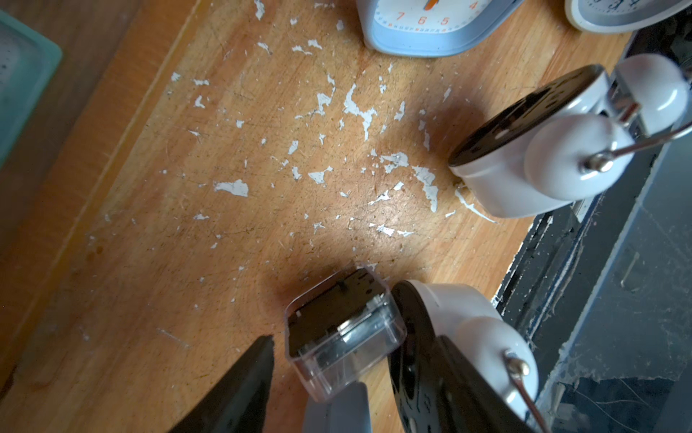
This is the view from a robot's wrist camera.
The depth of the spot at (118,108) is 11.2 centimeters.
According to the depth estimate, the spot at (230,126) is 14.5 centimeters from the camera.
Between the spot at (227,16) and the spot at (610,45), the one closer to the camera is the spot at (227,16).
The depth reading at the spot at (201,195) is 14.4 centimeters.
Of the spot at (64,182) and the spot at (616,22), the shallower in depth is the spot at (64,182).
